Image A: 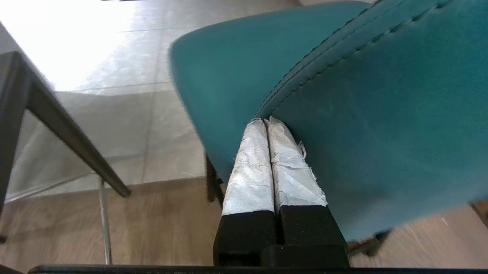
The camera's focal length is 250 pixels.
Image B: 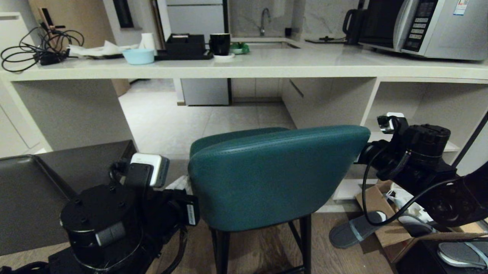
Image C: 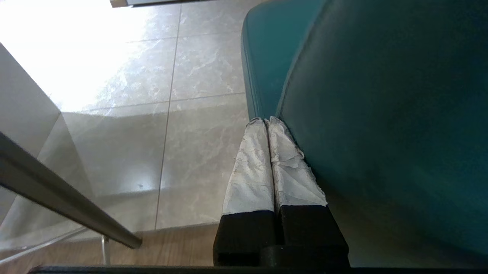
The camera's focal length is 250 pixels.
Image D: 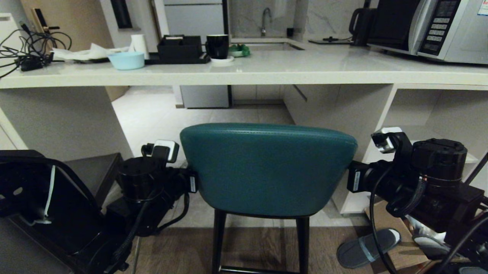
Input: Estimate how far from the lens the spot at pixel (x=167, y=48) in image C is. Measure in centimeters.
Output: approximately 139.7 cm
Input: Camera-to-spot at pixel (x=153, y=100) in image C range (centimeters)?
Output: approximately 112.9 cm
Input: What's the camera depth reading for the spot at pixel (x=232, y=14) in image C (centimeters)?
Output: approximately 163.6 cm
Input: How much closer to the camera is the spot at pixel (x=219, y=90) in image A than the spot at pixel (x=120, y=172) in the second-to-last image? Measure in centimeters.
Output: 57.9 cm
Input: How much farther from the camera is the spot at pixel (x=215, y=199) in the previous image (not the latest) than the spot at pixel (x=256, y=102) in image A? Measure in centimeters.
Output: 52.3 cm
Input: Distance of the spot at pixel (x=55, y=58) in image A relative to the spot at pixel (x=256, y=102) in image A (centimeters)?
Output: approximately 159.6 cm
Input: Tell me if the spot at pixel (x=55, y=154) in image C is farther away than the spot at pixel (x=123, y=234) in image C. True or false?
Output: true
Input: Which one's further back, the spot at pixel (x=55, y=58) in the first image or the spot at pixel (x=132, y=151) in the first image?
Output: the spot at pixel (x=55, y=58) in the first image
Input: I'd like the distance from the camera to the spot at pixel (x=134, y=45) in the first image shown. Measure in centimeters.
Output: approximately 147.9 cm
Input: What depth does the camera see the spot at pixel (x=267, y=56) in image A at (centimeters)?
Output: approximately 34.1 cm
